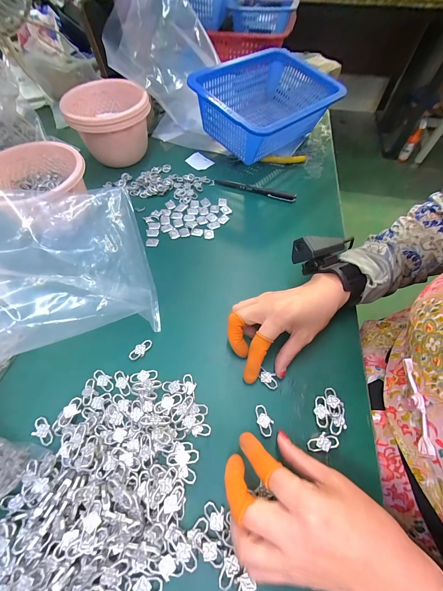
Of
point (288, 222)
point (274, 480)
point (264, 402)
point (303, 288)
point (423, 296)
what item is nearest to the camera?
point (274, 480)

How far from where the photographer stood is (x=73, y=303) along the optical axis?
0.823ft

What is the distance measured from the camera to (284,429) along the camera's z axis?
25.5 centimetres

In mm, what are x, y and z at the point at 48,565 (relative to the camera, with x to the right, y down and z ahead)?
(-140, 220, 179)

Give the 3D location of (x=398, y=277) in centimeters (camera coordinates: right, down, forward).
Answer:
(21.7, -1.9, 31.4)

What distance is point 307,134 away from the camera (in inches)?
22.78

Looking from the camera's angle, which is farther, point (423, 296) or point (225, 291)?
point (225, 291)

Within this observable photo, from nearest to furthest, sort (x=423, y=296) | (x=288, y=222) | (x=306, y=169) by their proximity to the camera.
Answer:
(x=423, y=296)
(x=288, y=222)
(x=306, y=169)

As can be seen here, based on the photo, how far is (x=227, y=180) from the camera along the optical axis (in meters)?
0.493

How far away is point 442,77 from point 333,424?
210.4cm

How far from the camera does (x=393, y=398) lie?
0.251m

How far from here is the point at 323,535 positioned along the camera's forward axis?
6.11 inches

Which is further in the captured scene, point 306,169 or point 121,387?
point 306,169

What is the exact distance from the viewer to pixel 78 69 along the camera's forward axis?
1.971 feet

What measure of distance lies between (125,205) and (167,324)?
182mm

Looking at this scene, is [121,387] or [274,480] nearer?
[274,480]

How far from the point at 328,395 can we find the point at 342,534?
127 millimetres

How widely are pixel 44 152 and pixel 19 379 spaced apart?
0.354 meters

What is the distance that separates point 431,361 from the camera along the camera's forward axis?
0.203 meters

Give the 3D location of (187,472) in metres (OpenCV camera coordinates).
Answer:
(-0.034, 0.176, 0.229)

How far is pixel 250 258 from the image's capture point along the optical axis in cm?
39.5

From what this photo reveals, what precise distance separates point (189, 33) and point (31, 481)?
735mm

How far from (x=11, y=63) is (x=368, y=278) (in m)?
0.907
